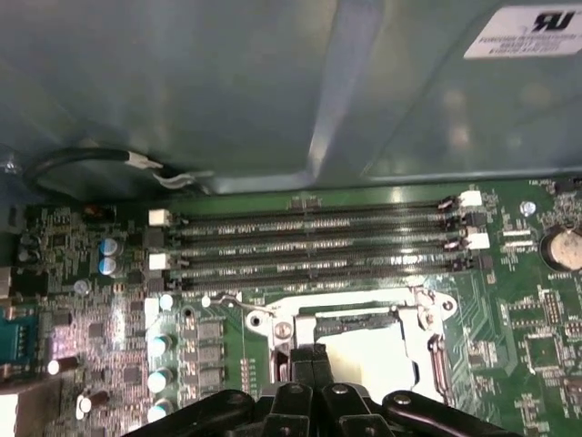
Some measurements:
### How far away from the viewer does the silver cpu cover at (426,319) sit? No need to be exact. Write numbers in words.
seventeen centimetres

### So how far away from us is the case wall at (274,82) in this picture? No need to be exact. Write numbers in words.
ten centimetres

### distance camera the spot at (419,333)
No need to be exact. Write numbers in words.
seventeen centimetres

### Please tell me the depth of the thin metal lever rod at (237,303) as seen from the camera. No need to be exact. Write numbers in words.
seventeen centimetres

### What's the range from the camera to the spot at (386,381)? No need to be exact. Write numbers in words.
sixteen centimetres

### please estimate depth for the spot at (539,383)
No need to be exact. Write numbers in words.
seventeen centimetres

